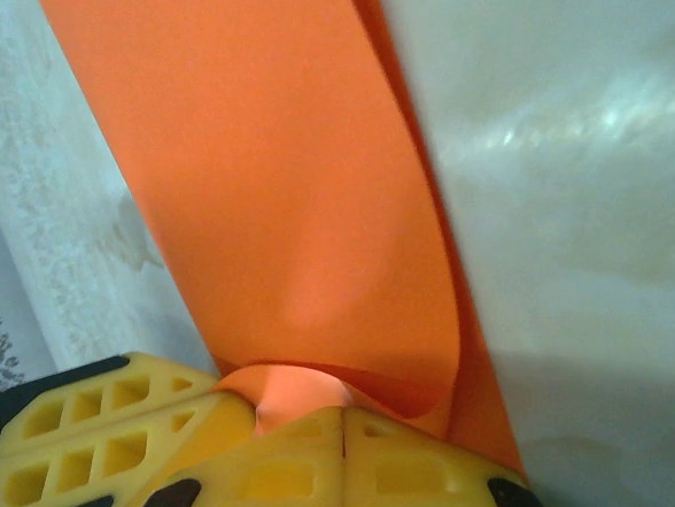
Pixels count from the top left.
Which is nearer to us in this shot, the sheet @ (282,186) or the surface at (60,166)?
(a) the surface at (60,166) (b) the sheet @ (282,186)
b
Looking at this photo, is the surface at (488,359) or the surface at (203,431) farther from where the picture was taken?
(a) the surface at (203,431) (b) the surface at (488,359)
a
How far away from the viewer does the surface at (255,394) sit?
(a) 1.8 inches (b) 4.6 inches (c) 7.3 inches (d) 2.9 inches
b
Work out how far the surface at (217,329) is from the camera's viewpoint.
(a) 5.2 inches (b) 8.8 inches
a
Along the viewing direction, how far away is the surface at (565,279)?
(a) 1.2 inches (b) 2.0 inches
b
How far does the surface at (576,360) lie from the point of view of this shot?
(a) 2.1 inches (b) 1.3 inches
a
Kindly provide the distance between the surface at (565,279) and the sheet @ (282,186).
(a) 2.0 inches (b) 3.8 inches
a
